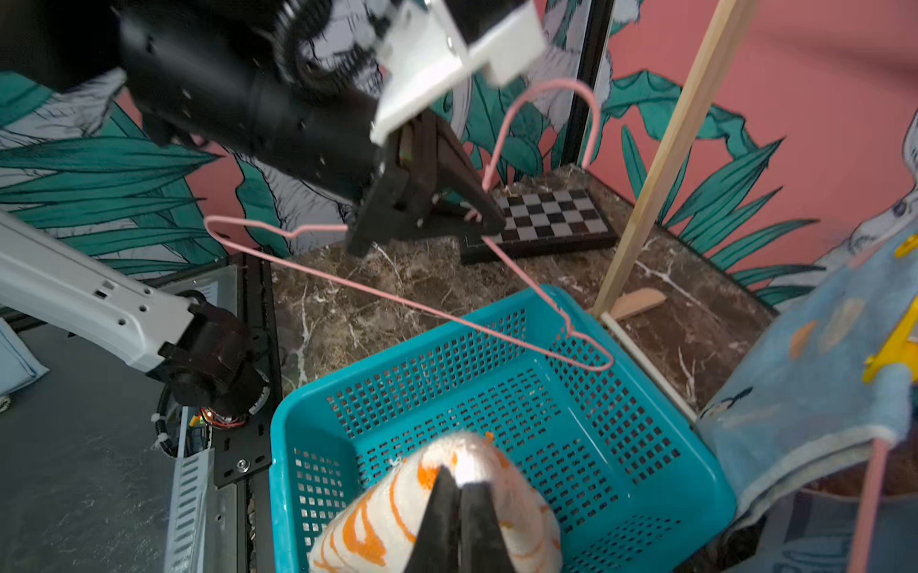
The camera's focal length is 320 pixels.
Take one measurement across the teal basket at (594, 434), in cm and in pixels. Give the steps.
Physical size ≈ 38.6 cm
Edges: (271, 429), (691, 429)
Size in the image = 691 - 271 = 420 px
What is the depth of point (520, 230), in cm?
58.2
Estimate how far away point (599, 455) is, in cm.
36.7
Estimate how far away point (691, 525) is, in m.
0.25
